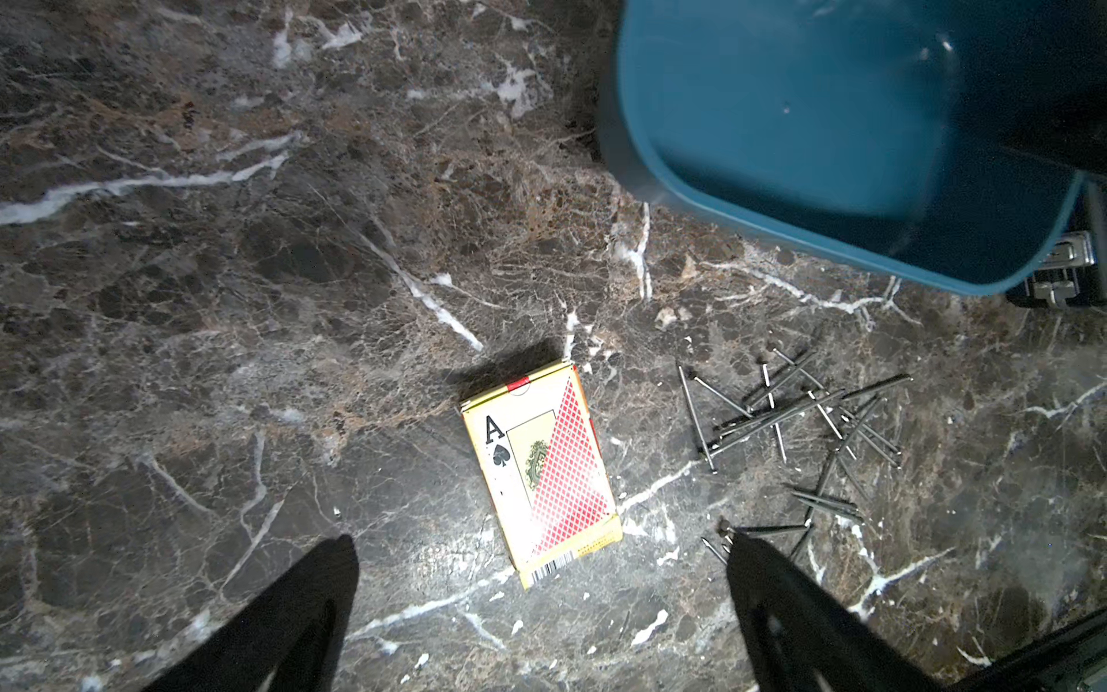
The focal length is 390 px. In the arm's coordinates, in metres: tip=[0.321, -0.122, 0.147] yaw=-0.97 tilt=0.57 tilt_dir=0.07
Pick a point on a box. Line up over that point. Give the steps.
Box: pixel (528, 421)
Going straight down, the gripper lands at: (476, 444)
Offset right in the picture: about 0.028 m
Offset up in the picture: about 0.010 m
Picture right, in the arm's axes = (cos(yaw), sin(yaw)) = (cos(-0.97), sin(-0.97)) = (0.565, -0.825)
Picture up, in the arm's axes = (-sin(yaw), cos(yaw)) = (0.825, 0.565)
Move = offset right * picture right + offset up * picture up = 0.028 * (0.565, -0.825) + 0.010 * (0.825, 0.565) = (0.024, -0.017) m
New position = tip + move = (0.321, -0.122) + (0.024, -0.017) = (0.345, -0.139) m
Length of the move = sqrt(0.024^2 + (-0.017)^2) = 0.029 m
Lined up before moving (within 0.02 m)? 0.029 >= 0.02, so no
